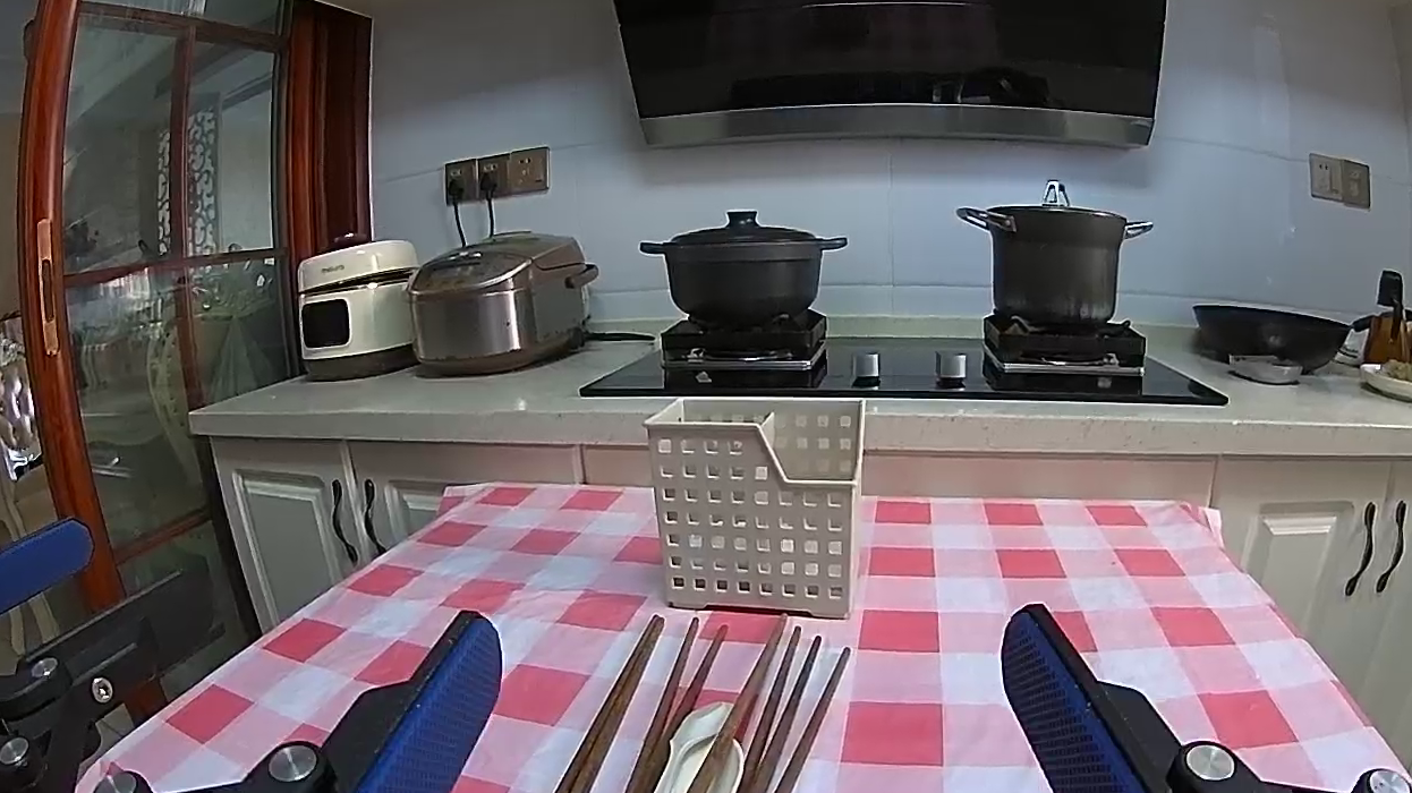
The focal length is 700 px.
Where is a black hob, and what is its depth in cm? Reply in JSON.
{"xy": [858, 367], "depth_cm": 81.4}
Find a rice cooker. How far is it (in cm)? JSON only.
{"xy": [348, 290], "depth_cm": 105.6}
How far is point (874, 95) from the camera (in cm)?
105.0
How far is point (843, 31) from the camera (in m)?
0.975
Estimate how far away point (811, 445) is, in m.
0.543
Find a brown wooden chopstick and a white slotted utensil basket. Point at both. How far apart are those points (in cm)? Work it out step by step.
Brown wooden chopstick: pixel (789, 782), depth ≈ 32.9 cm
White slotted utensil basket: pixel (757, 485), depth ≈ 47.8 cm
Gap in the image plane ≈ 14.5 cm
Depth gap = 47.8 - 32.9 = 14.9 cm
Straight-line distance = sqrt(gap in the image plane^2 + depth gap^2) = sqrt(14.5^2 + 14.9^2) = 20.8 cm
